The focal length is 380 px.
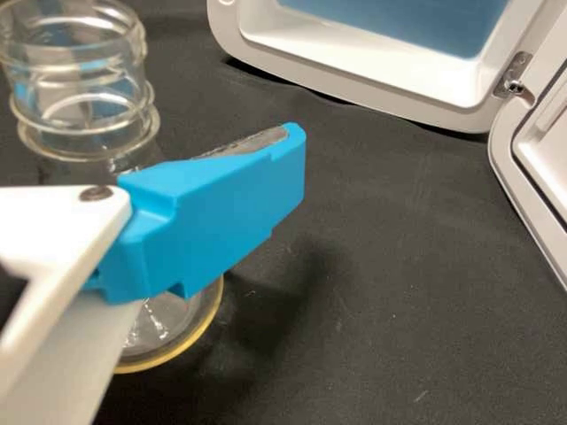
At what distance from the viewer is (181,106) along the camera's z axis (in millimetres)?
305

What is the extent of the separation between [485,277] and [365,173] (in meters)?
0.10

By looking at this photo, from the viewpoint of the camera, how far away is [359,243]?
236 millimetres

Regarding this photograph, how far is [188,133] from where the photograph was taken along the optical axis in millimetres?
285

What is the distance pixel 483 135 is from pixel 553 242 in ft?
0.40

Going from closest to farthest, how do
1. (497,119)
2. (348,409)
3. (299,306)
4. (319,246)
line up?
(348,409)
(299,306)
(319,246)
(497,119)

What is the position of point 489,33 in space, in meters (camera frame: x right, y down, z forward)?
(0.185, -0.159, 0.344)

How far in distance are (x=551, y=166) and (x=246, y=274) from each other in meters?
0.20

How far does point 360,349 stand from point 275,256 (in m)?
0.07

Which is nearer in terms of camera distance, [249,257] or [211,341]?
[211,341]

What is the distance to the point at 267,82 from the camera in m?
0.34

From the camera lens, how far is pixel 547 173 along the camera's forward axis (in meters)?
0.25

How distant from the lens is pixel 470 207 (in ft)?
0.88

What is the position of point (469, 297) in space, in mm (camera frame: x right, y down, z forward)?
(107, 48, 220)

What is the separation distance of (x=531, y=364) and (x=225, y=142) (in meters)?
0.23

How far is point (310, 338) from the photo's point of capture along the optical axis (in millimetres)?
192

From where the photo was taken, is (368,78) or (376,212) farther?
(368,78)

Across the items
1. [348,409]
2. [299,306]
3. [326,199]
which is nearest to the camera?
[348,409]

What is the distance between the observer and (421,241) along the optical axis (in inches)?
9.58

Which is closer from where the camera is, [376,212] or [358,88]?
[376,212]

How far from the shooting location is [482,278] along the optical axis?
23.0 cm

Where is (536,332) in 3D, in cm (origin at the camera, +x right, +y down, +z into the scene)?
(13.8, 6.5, 21.1)

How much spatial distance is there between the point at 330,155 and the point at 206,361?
173mm
